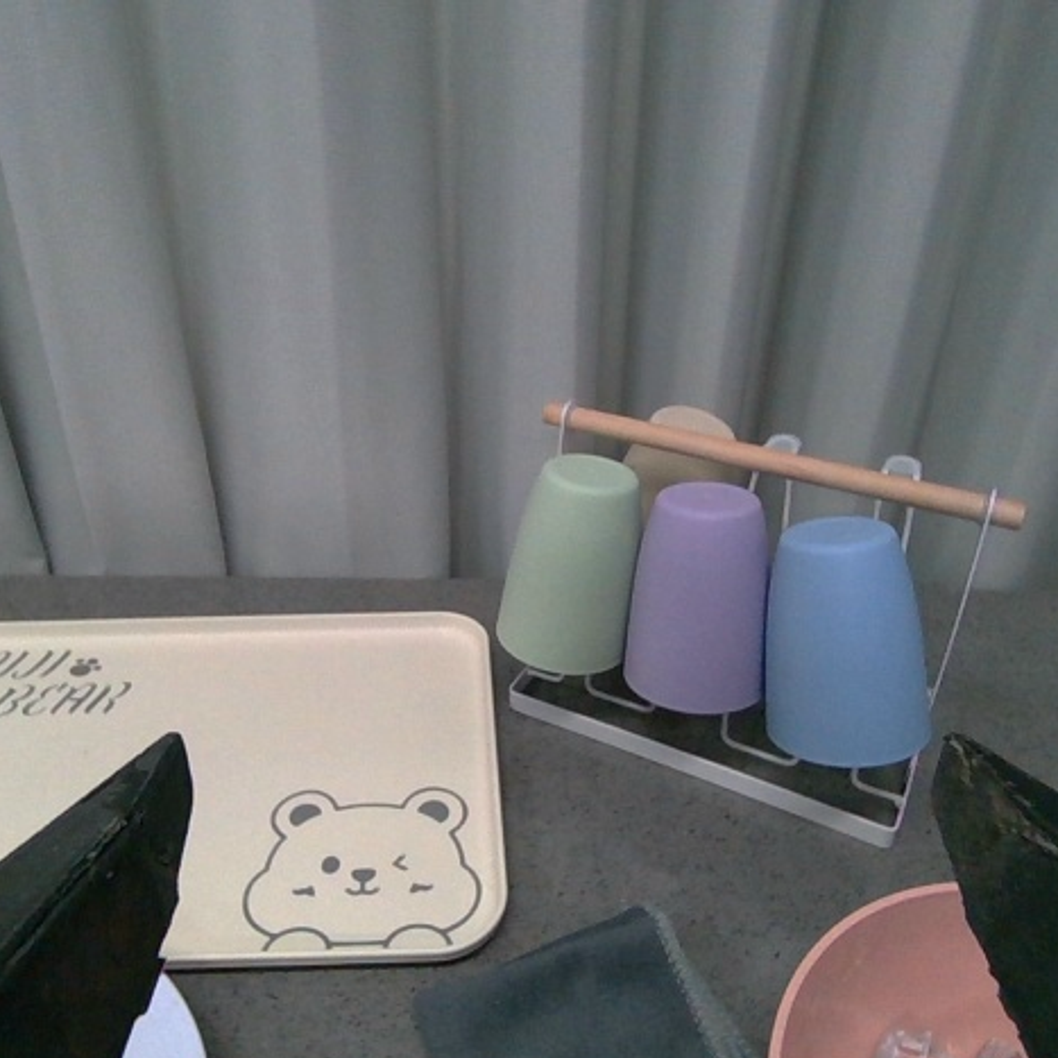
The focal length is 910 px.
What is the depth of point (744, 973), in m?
0.400
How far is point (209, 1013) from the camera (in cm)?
39.0
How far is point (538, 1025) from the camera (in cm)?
36.9
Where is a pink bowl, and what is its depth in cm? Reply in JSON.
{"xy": [889, 997], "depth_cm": 32.7}
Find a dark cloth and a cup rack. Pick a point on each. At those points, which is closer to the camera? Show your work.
Dark cloth: at (583, 1007), depth ≈ 37.4 cm
Cup rack: at (714, 764), depth ≈ 50.2 cm
Compare the depths: 37.4 < 50.2
Closer to the camera: dark cloth
